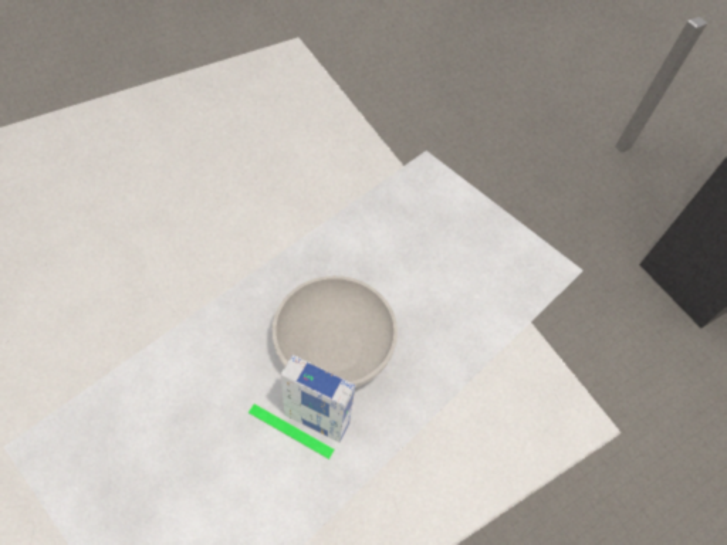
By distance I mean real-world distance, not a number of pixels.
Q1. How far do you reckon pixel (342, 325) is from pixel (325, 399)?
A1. roughly 16.3 cm

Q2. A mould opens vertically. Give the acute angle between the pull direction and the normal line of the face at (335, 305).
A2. roughly 37°

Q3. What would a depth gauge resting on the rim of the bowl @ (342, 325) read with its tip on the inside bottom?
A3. roughly 4.3 cm

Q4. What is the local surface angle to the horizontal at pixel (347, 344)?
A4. roughly 0°

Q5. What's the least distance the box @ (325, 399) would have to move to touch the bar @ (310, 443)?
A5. roughly 0.6 cm

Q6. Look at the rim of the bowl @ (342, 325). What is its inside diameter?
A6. roughly 12.7 cm

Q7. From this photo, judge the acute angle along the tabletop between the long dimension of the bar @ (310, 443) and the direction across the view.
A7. roughly 29°

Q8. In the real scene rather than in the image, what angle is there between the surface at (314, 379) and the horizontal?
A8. roughly 0°

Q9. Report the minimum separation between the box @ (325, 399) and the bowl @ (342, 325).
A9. roughly 0.5 cm

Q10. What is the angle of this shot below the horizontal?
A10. roughly 57°

